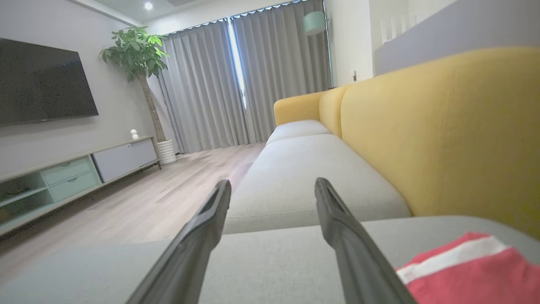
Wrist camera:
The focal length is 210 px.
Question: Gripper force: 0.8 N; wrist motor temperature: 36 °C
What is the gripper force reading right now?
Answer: 0.8 N

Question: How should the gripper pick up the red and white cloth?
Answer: Pinch a loose fold of it gently and lift it straight up, without catching the seat underneath.

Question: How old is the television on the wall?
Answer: I can't tell the television's age from a photo.

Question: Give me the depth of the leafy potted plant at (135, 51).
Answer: ~2.66 m

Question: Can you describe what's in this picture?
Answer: A living room seen past two dark gripper fingers, with a yellow and grey sofa, a wall-mounted TV above a low cabinet, a potted plant and grey curtains.

